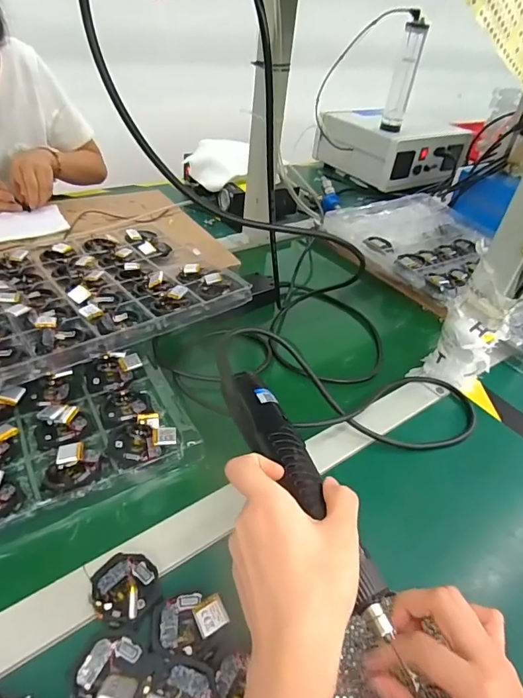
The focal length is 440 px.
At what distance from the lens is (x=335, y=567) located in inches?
9.70

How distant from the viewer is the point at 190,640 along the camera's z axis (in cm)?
31.5

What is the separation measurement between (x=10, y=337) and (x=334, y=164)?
3.132 ft

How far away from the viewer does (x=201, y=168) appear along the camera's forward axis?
2.974 ft

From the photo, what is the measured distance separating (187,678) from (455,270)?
0.675 m

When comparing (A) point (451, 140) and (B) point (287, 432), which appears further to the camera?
(A) point (451, 140)

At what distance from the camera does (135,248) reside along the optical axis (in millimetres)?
709

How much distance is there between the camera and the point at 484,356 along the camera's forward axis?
0.504m

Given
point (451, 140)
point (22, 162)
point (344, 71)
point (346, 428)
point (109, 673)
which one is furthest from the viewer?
point (451, 140)

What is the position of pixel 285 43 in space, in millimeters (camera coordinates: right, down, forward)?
(35, -440, 628)

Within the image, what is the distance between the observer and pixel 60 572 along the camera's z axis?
0.350 m

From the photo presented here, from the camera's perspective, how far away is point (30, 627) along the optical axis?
30.9 centimetres

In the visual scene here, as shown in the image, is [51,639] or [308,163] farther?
[308,163]

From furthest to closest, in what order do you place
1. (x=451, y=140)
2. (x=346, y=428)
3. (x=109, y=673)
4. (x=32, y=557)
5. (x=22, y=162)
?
(x=451, y=140) > (x=22, y=162) > (x=346, y=428) > (x=32, y=557) > (x=109, y=673)

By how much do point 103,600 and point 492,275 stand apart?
0.476 m

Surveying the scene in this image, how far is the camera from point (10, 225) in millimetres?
778

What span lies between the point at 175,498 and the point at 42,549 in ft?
0.378

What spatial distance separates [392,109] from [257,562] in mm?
1116

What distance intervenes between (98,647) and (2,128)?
3.026ft

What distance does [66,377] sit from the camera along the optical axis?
19.67 inches

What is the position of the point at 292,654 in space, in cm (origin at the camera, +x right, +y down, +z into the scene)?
(1.5, 15.3, 21.8)

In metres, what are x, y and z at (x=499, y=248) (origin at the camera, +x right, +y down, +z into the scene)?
(0.250, -0.106, 0.458)

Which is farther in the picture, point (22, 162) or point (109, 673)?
point (22, 162)
